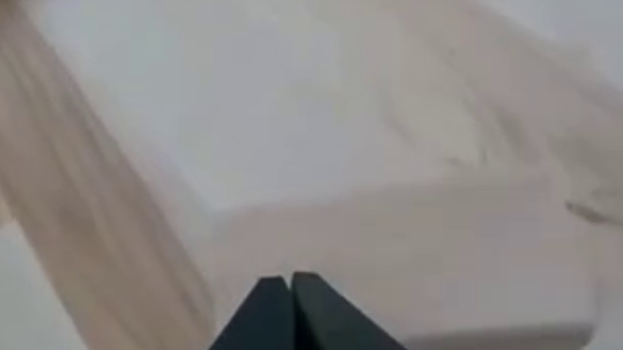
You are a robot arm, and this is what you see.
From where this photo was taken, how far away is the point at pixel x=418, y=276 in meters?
0.133 m
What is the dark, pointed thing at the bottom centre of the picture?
The gripper's fingertips
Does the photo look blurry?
Yes, it does.
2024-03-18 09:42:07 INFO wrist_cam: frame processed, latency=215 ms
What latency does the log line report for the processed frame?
The log line reports a latency of 215 ms.
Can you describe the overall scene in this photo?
The view is blurry and mostly filled by pale, whitish and beige surfaces. A brown strip that looks like wood runs diagonally down the left side. The dark tips of a gripper poke in from the bottom edge.
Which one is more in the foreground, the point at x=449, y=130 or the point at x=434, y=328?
The point at x=434, y=328
